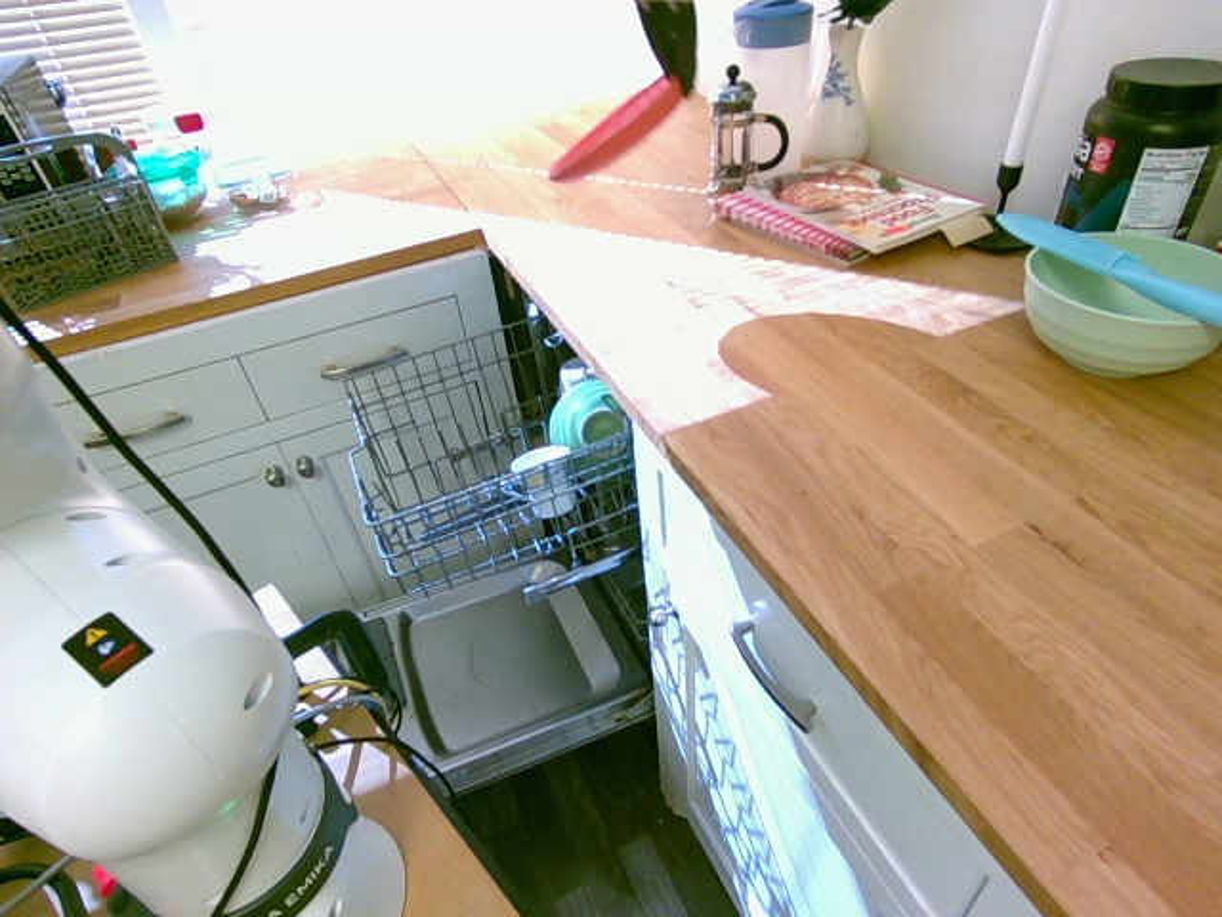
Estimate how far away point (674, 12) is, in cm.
64.1
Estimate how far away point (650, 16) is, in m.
0.657
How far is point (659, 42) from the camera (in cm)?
67.5
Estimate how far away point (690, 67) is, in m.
0.698
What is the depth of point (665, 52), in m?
0.681
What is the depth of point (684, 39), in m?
0.668
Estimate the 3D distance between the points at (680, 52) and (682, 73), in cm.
2.1
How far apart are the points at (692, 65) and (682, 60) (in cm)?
2.4
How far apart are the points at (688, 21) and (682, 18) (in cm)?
1.3
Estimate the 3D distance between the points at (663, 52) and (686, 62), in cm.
2.3
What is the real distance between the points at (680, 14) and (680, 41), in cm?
2.2
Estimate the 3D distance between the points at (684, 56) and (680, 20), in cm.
3.4
